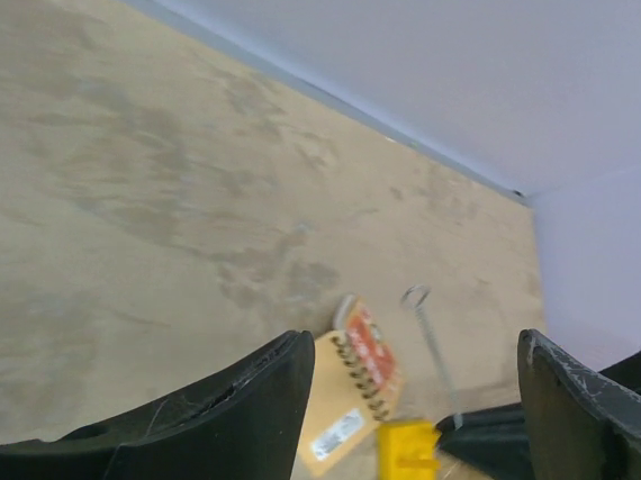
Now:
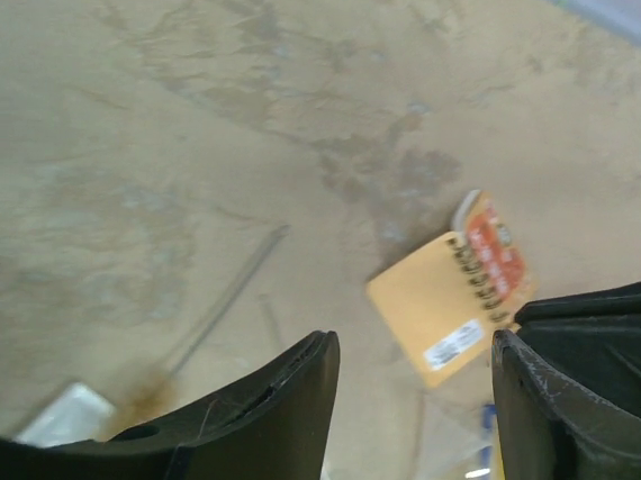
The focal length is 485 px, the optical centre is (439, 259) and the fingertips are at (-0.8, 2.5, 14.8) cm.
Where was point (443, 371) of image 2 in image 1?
[327, 461]
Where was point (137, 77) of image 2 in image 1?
[55, 197]
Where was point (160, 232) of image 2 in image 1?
[62, 337]
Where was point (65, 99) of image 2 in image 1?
out of view
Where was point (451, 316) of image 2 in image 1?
[335, 405]
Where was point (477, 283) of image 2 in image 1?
[356, 376]
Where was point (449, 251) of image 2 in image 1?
[332, 347]
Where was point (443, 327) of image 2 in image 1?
[328, 417]
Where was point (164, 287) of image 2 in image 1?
[62, 391]
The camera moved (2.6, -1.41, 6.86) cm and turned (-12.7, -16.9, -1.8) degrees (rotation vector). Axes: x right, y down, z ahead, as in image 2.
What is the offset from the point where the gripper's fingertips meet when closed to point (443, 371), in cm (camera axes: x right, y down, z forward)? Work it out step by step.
Same point in image 1: (327, 461)
Lens distortion: small
Without the rotation = (327, 461) rotated by (12.7, 16.9, 1.8) degrees = (471, 339)
Shift in y = 339 - 371 = -32 px
Pixels from centre = 339 - 259 = 80 px
Depth = (focal length * move down - pixels from centre * move ahead) / shift = (485 * (-1.41) - 80 * 6.86) / (-32) = (-683.85 - 548.8) / (-32) = -1232.65 / (-32) = 38.5 cm
Right of the camera = (x - centre x) * depth / focal length = (443 - 439) * 38.5 / 485 = 0.3 cm
Down from the camera = (y - centre y) * depth / focal length = (371 - 259) * 38.5 / 485 = 8.9 cm
Offset = (right, down, depth) - fingertips = (0.3, 8.9, 38.5) - (-0.8, 2.5, 14.8) = (1.1, 6.4, 23.7) cm
Would the fingertips close on that exact spot? no
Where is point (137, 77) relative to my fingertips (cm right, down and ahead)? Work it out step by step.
Same point in image 1: (55, 197)
Lens distortion: small
Without the rotation = (55, 197) rotated by (12.7, 16.9, 1.8) degrees = (239, 93)
Shift in x = 239 - 137 = 102 px
Pixels from centre = 239 - 439 = -200 px
Depth = (focal length * move right - pixels from centre * move ahead) / shift = (485 * 2.6 - (-200) * 6.86) / 102 = (1261 - (-1372)) / 102 = 2633 / 102 = 25.8 cm
Right of the camera ≈ -16.3 cm
Down from the camera ≈ -9.9 cm
Offset = (right, down, depth) - fingertips = (-16.3, -9.9, 25.8) - (-0.8, 2.5, 14.8) = (-15.5, -12.4, 11.0) cm
Would the fingertips close on that exact spot? no
